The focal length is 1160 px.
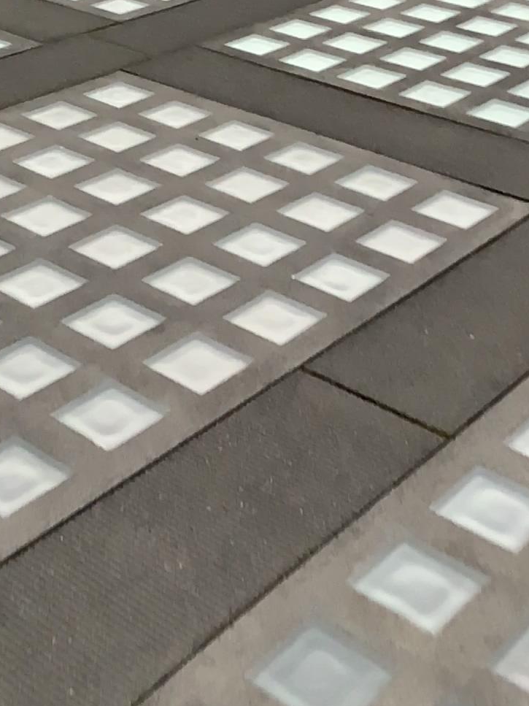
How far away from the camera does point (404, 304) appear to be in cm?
282

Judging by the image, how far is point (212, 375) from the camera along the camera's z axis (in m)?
2.54

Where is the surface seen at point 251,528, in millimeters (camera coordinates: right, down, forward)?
(-24, 320, 2111)

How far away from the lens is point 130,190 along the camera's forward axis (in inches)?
132

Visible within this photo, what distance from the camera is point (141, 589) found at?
1.97 meters

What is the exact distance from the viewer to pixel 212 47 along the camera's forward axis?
4453mm

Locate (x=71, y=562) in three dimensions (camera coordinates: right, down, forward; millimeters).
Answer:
(-339, 366, 2025)

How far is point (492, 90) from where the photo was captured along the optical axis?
13.6ft

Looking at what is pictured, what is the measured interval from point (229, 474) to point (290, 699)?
1.81ft

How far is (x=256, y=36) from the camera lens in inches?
180

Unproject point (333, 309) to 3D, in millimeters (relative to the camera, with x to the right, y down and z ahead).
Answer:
(165, -103, 2787)

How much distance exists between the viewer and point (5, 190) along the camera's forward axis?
3.34 metres

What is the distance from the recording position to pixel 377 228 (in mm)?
3198
